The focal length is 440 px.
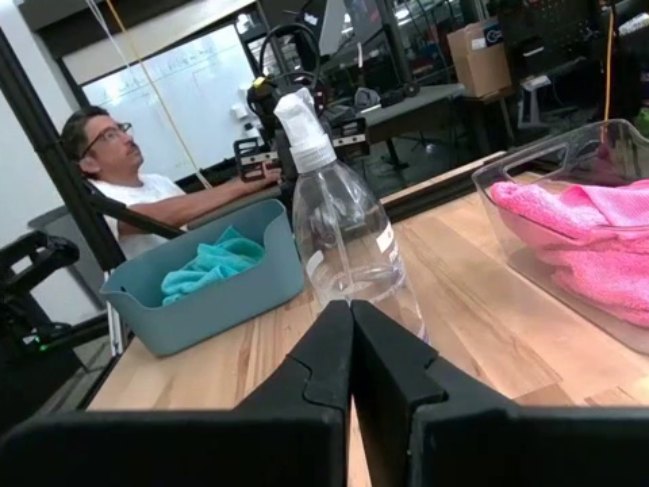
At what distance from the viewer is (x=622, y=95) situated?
119.20 inches

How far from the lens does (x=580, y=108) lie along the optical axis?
2.772m

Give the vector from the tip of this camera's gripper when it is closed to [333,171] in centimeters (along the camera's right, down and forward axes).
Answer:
(-0.1, -7.4, 23.0)

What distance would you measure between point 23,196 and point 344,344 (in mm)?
3505

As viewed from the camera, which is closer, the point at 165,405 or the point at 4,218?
the point at 165,405

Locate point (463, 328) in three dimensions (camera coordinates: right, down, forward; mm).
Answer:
(131, 80, 420)

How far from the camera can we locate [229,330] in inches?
23.94

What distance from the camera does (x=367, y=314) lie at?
96 millimetres

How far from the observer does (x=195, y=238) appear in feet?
2.401

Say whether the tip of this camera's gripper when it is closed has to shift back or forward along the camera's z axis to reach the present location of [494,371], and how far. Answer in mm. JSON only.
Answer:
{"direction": "forward", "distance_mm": 243}

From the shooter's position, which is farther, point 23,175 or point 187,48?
point 187,48

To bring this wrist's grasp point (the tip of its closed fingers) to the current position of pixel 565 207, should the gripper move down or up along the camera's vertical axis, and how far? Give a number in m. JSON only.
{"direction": "up", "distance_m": 0.051}

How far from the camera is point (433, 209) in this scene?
0.763 m

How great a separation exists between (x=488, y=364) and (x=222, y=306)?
13.91 inches

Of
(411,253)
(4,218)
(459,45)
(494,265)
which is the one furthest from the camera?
(4,218)

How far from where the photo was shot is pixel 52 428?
34mm

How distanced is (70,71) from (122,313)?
3.691 metres

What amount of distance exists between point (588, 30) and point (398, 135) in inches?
73.26

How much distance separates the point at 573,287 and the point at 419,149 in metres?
3.247

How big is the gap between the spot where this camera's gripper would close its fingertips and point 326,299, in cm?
25.9

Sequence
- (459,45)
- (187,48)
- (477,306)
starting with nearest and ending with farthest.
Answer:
(477,306)
(459,45)
(187,48)

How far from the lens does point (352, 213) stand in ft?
1.108

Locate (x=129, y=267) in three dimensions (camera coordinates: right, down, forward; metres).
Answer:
(-0.313, 0.038, 0.693)

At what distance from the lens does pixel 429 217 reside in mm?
733

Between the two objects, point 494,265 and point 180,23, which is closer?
point 494,265

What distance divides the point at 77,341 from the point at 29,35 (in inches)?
140.57

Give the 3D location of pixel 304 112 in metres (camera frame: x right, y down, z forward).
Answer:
(-0.015, -0.100, 0.335)
